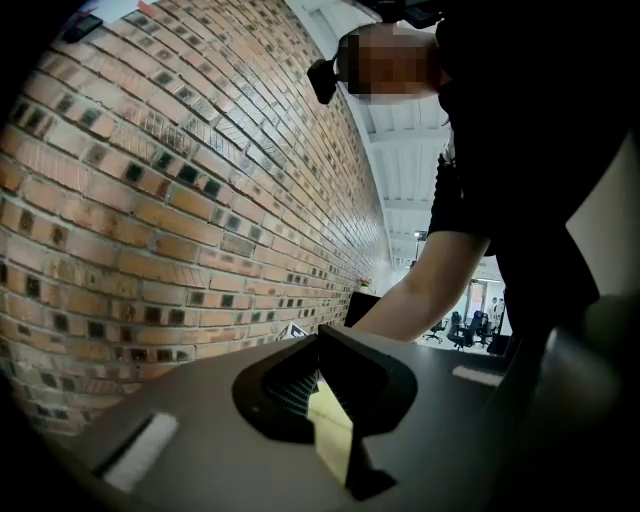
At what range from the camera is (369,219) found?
1.82 metres

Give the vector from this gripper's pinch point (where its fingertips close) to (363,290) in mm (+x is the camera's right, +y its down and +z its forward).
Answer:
(537, 400, 1721)

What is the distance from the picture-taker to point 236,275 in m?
0.46

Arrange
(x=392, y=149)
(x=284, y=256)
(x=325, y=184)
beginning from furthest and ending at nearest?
(x=392, y=149) → (x=325, y=184) → (x=284, y=256)

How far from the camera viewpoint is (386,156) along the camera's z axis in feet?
6.19

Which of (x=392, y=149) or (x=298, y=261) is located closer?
(x=298, y=261)

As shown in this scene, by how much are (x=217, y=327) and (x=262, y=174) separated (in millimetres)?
546

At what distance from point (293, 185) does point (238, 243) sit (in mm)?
349

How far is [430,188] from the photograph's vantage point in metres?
2.19

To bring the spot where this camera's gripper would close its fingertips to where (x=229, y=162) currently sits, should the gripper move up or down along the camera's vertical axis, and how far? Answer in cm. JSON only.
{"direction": "up", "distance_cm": 33.1}

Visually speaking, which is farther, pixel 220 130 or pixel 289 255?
pixel 289 255

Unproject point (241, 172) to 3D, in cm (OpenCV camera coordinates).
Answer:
(-25.0, -26.2, 41.5)

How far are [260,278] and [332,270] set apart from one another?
24.91 inches

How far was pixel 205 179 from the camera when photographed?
328mm

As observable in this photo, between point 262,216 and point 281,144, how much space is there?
1.019 ft

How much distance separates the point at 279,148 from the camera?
0.52 m

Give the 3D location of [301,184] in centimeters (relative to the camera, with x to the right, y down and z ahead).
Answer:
(-8.8, -33.0, 66.9)

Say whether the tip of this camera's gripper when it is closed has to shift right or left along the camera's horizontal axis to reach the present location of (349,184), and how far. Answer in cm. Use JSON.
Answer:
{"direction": "right", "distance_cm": 22.9}

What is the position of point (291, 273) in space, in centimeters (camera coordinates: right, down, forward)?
(-13.6, 9.0, 70.4)

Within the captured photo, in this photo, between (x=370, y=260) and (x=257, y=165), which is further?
(x=370, y=260)

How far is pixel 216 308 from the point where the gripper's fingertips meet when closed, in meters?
0.46

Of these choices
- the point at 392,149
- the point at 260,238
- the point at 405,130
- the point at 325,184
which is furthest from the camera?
the point at 392,149

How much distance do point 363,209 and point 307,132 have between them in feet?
3.54

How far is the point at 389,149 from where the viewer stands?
1744mm

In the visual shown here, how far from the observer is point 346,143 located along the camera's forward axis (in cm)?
100.3

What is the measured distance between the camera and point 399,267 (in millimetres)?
4695

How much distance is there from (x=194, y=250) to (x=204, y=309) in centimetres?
17.9
